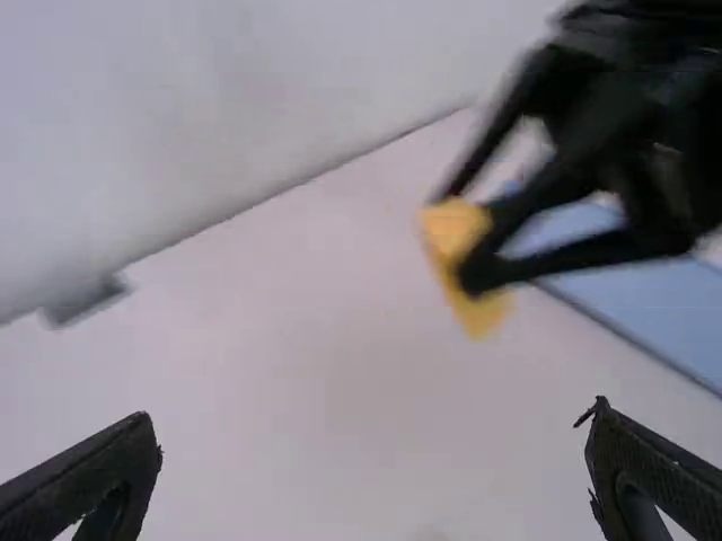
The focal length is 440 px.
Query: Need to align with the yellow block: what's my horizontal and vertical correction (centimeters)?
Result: 3.0 to the right, then 1.7 up
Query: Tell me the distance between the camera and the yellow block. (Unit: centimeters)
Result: 16.4
